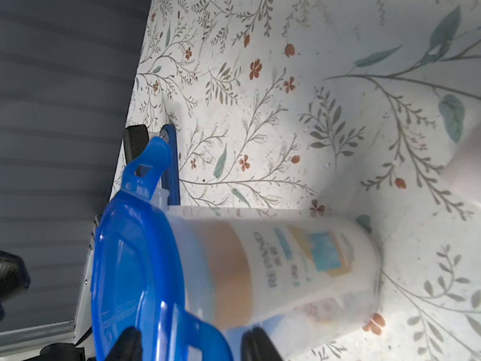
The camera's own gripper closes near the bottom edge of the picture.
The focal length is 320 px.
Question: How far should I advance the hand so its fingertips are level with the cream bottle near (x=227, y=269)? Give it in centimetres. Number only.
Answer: 3.2

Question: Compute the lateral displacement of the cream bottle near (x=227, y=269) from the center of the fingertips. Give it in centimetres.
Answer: right 1.2

